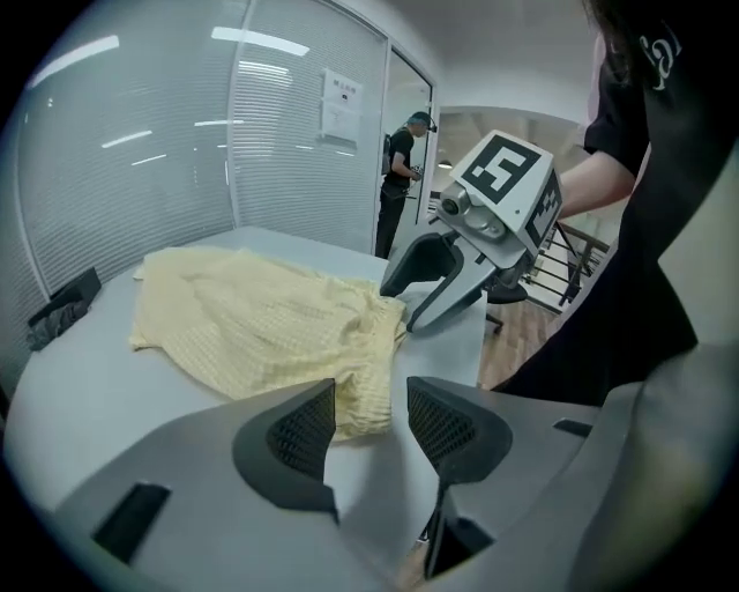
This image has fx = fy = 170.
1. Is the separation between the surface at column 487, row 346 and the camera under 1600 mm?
yes
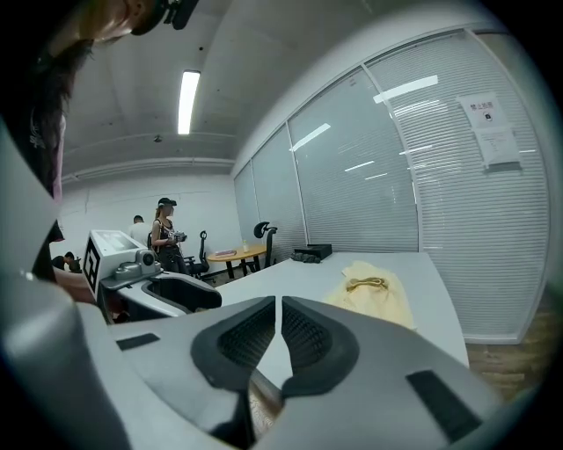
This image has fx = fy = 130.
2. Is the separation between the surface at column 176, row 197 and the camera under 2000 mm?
no
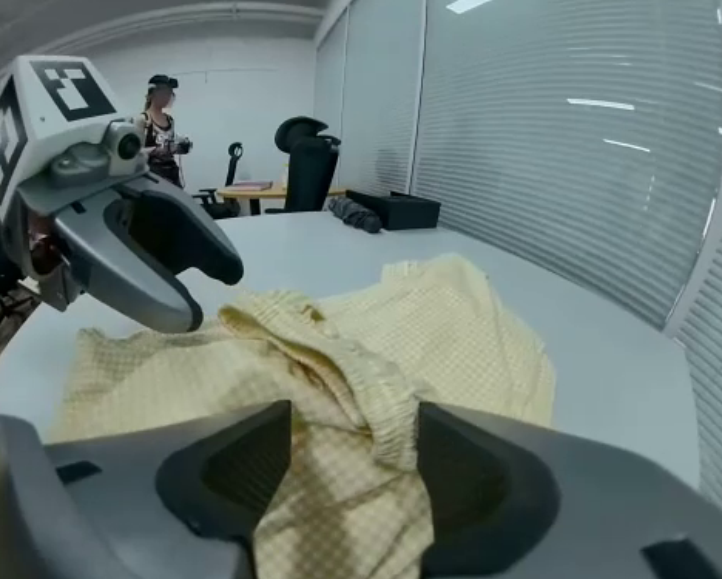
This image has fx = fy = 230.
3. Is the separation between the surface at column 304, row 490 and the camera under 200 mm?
yes
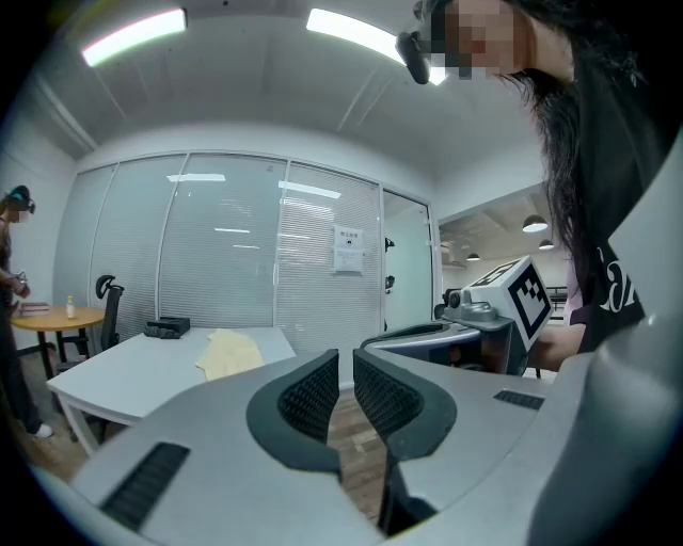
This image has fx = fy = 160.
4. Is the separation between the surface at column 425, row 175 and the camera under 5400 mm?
yes
